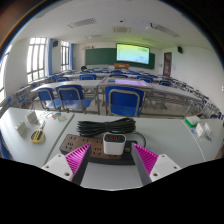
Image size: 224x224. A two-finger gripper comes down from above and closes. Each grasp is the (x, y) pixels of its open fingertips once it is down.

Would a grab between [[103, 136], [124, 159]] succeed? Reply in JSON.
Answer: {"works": true}

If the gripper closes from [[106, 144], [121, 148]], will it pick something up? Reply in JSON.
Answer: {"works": false, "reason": "too_narrow"}

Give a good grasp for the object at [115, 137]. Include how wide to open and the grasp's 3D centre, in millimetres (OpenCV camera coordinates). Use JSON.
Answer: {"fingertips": [[101, 143], [126, 148]], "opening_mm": 65, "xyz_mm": [4, 86, 206]}

